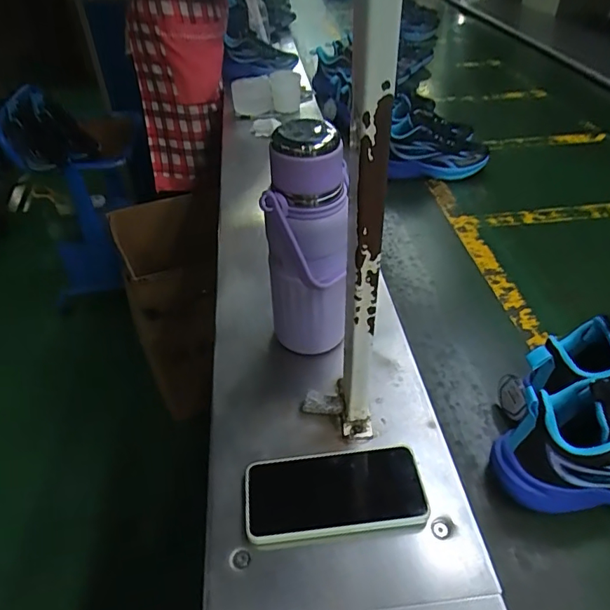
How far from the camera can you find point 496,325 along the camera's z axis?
66.2 centimetres

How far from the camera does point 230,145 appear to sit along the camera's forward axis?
115.9cm

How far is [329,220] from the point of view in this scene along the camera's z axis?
1.598 feet

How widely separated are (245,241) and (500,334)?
1.375 feet

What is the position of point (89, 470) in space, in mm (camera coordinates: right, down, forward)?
(-739, 569, 1713)

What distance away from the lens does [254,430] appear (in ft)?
1.728

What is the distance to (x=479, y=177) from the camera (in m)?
0.980

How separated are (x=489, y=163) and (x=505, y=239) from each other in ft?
0.840

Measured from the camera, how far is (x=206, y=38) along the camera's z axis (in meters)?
1.244

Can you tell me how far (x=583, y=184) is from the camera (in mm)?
905

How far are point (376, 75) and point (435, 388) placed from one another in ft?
1.261

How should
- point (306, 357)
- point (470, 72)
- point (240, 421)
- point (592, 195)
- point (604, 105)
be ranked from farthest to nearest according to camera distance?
point (470, 72) > point (604, 105) > point (592, 195) > point (306, 357) > point (240, 421)

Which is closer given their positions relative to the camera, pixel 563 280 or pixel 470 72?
pixel 563 280

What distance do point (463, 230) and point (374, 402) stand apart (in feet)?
1.356

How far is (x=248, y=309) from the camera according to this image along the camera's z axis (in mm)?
674

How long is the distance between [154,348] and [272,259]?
77.1 centimetres

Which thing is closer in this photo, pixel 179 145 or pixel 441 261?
pixel 441 261

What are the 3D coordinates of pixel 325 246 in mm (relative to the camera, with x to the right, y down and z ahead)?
(21, -59, 502)

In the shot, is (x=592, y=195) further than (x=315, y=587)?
Yes

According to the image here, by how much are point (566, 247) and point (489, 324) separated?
237 mm

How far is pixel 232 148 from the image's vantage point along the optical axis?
1150 millimetres

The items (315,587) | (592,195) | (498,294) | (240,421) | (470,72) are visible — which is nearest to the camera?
(315,587)

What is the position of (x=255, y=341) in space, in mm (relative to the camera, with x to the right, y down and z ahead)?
(-63, 47, 637)
